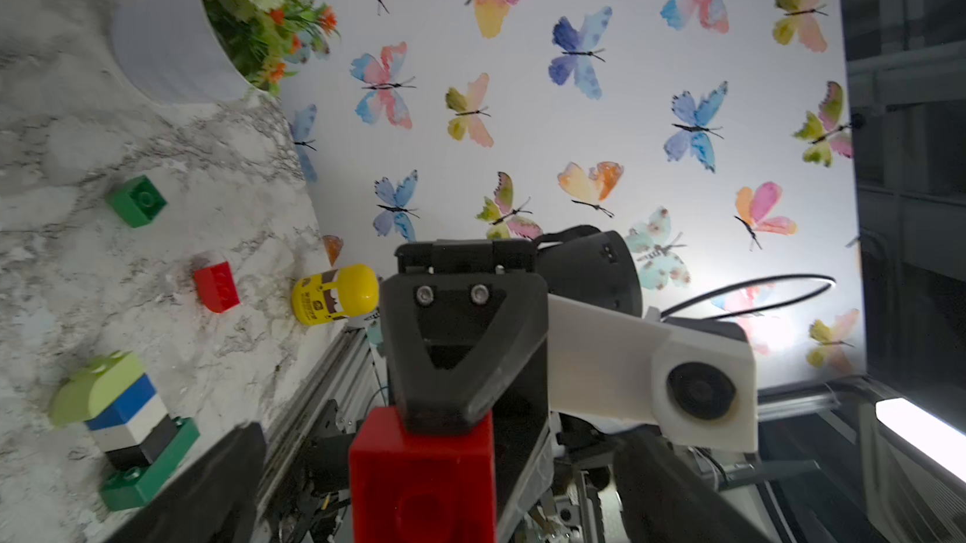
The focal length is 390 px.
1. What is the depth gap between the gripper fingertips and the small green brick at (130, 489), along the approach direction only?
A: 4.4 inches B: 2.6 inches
A: 4.4 inches
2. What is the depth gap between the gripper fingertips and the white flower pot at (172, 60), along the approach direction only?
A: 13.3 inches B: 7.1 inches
A: 13.3 inches
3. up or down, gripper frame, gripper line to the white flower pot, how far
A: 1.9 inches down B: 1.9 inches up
B: 1.9 inches up
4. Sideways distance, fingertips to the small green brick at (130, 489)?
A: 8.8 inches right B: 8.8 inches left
B: 8.8 inches left
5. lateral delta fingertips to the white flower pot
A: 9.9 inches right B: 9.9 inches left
B: 9.9 inches left
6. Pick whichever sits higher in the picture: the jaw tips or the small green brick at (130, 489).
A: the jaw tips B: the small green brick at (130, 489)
A: the jaw tips
